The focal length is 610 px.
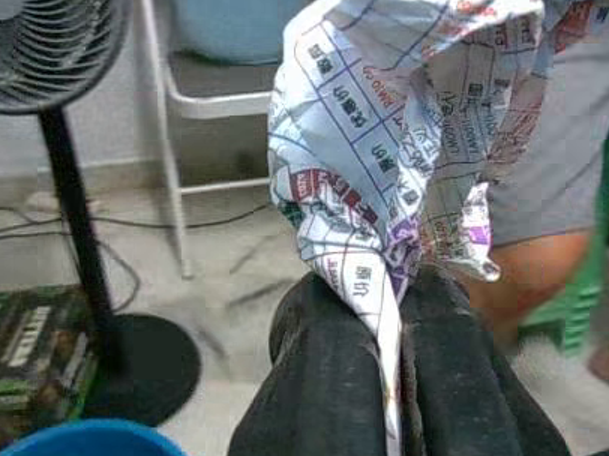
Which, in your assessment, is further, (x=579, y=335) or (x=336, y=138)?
(x=579, y=335)

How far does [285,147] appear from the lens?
0.267 feet

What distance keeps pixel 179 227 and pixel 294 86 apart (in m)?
1.245

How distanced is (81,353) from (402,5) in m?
1.049

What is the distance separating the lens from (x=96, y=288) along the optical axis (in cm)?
96.9

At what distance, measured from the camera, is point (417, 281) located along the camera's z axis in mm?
83

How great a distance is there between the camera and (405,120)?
79 millimetres

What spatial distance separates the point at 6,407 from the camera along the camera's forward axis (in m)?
0.894

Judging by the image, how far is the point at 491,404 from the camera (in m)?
0.061

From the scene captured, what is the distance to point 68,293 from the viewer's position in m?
1.027

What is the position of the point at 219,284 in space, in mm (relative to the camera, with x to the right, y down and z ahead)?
(-179, 119, 1287)

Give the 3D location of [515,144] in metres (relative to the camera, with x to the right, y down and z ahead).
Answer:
(0.032, -0.013, 0.094)

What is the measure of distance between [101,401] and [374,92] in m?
1.050

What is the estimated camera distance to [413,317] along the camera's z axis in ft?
0.242

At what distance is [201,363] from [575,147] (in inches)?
28.83

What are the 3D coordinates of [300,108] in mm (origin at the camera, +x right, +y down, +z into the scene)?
(-1, -15, 80)

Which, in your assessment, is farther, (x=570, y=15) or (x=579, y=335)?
(x=579, y=335)

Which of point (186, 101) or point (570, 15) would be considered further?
point (186, 101)

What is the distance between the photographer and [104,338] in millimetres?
1019

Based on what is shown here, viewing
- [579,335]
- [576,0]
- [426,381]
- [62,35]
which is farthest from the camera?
[579,335]

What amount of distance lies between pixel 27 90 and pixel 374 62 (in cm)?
69.5

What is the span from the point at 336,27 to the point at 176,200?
124.3 cm

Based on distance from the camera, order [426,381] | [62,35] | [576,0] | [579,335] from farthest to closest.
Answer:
[579,335] → [62,35] → [576,0] → [426,381]
